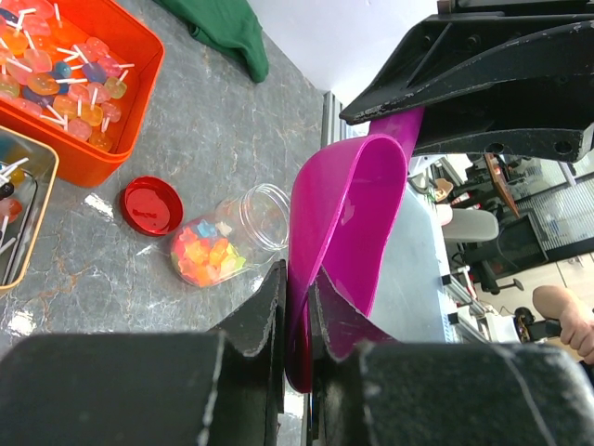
Operator: How far should the jaws open to grab the round red lid in cm?
Robot: 6.3 cm.
Operator: Tell me the distance from the viewpoint to the orange tray. In cm, please.
Robot: 31.0 cm.
Operator: Along the viewing direction, how far away is the scoop in cm?
Robot: 12.6 cm.
